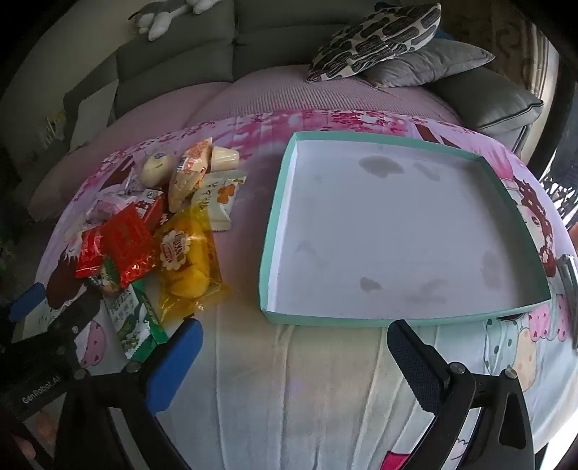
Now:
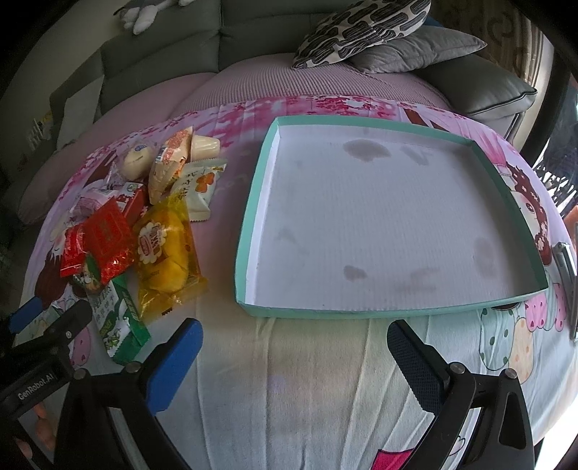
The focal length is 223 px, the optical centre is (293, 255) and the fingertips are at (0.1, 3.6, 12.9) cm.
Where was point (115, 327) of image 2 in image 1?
[135, 330]
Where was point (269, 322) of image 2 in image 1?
[289, 329]
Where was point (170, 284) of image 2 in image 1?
[193, 290]
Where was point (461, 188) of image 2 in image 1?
[470, 203]
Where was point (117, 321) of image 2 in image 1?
[137, 325]
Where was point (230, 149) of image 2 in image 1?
[249, 162]
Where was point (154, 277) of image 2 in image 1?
[177, 283]
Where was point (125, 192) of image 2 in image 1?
[145, 198]
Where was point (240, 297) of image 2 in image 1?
[263, 305]
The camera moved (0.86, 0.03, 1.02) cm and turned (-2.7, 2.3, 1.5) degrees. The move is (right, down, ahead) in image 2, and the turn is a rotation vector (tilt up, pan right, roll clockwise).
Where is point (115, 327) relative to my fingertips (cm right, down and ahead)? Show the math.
Match in image 1: (135, 330)
Lens distortion: too large to triangulate
Estimated depth: about 13.5 cm
Right of the camera: about -14.9 cm
Down from the camera: about 6.1 cm
Offset = (right, down, depth) - fingertips = (-14.9, 6.1, 13.5) - (0.1, 3.6, 12.9) = (-15.0, 2.5, 0.6) cm
Between the fingers? no
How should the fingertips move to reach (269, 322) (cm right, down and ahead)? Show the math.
Match in image 1: (289, 329)
Lens distortion: small
Corrected for the turn = (289, 329) rotated by (2.7, -2.3, -1.5) degrees = (282, 318)
Disparity in x = 282 - 269 = 13 px
Pixels from centre = 282 - 293 = -11 px
Depth = (focal length * move right - pixels from centre * move ahead) / disparity = (223 * 0.86 - (-11) * 1.02) / 13 = (191.78 - (-11.22)) / 13 = 203 / 13 = 15.6 cm
Right of the camera: about -1.7 cm
Down from the camera: about 4.9 cm
Offset = (right, down, depth) - fingertips = (-1.7, 4.9, 15.6) - (0.1, 3.6, 12.9) = (-1.8, 1.3, 2.7) cm
Between the fingers? no
